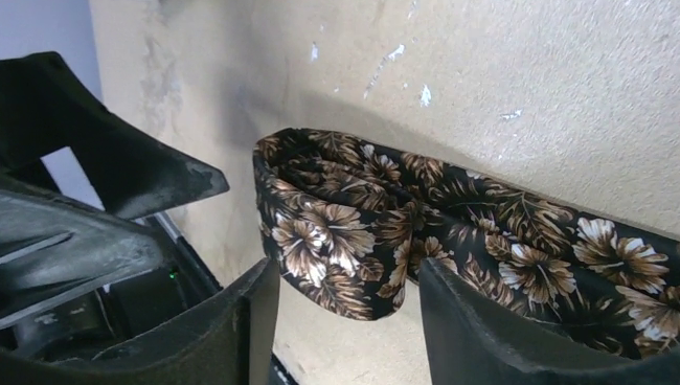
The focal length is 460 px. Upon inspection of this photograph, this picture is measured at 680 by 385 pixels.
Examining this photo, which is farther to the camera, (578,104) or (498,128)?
(498,128)

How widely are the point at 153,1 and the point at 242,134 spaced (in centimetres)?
15.3

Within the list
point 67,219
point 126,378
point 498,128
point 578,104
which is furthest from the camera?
point 67,219

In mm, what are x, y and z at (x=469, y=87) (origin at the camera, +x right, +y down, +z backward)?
(44, -36, -156)

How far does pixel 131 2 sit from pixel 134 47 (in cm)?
3.9

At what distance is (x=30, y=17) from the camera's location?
19.58 inches

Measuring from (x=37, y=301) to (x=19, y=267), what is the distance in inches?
0.60

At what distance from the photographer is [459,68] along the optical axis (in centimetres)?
15.7

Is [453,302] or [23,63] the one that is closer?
[453,302]

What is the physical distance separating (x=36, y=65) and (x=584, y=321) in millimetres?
277

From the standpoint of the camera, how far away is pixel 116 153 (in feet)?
0.83

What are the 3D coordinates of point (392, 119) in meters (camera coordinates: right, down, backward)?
(0.022, -0.029, -0.187)

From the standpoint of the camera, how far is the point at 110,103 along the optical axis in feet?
1.77

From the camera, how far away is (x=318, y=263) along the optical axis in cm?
17.1

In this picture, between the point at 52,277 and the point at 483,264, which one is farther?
the point at 52,277

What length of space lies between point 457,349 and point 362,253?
7.0cm

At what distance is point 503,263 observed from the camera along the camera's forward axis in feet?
0.49

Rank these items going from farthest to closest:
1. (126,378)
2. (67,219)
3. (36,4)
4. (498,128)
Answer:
1. (36,4)
2. (67,219)
3. (498,128)
4. (126,378)

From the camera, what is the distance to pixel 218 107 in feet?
1.03

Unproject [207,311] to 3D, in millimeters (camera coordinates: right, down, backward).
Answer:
(-29, 26, -97)

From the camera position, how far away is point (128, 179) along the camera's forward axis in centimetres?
25.8

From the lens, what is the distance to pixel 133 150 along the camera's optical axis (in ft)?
0.83

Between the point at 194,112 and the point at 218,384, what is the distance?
302mm
